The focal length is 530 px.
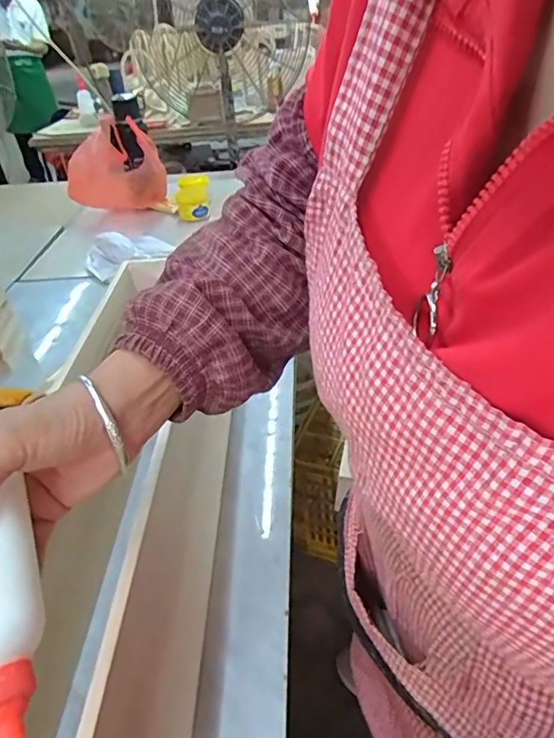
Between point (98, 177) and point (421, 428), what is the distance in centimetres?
133.0

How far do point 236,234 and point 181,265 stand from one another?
4.4cm

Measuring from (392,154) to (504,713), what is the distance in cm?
27.2

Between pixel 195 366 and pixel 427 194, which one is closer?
pixel 427 194

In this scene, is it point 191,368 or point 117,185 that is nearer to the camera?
point 191,368

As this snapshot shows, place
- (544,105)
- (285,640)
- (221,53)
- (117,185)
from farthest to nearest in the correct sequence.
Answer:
1. (221,53)
2. (117,185)
3. (285,640)
4. (544,105)

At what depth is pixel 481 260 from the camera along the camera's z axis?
0.15 meters

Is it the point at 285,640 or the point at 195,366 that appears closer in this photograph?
the point at 195,366

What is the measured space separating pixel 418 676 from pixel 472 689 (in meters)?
0.04

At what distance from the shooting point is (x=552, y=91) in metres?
0.16

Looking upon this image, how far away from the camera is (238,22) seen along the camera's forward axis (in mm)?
1653

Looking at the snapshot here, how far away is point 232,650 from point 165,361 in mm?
297

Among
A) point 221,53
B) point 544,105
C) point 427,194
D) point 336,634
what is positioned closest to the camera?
point 544,105

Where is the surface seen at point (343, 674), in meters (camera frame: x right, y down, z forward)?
(0.132, 0.612, 1.066)

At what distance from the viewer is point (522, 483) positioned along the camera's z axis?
151 mm

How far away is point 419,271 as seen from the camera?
0.634ft

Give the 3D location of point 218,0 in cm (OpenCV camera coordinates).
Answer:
(-17.7, -110.8, 160.2)

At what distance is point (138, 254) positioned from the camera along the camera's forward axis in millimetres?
1138

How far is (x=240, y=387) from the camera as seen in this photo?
1.102 feet

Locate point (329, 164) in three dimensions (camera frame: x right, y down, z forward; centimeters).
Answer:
(2.3, -8.9, 23.1)

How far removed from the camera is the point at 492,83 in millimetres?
157

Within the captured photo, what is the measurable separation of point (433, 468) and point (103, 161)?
1341mm

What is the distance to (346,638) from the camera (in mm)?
1122
